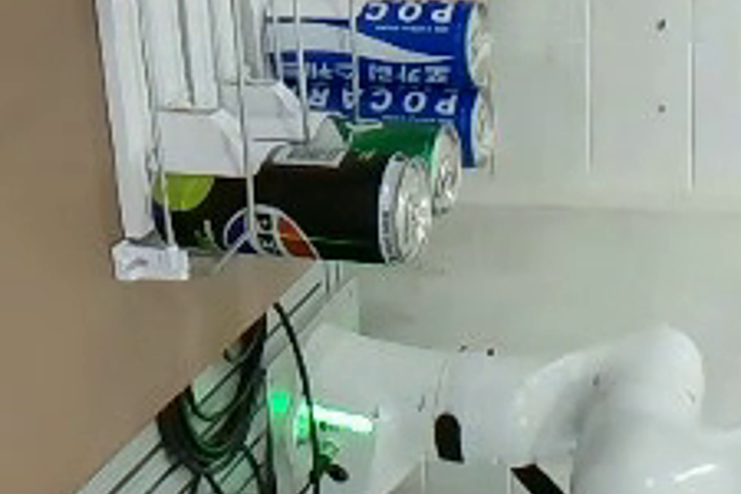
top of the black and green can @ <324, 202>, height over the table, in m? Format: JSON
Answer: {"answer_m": 0.147}
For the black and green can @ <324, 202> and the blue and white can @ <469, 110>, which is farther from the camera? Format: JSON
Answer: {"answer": "blue and white can"}
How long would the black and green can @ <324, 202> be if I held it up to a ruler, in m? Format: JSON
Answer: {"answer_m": 0.137}
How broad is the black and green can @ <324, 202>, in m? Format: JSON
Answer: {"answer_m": 0.054}
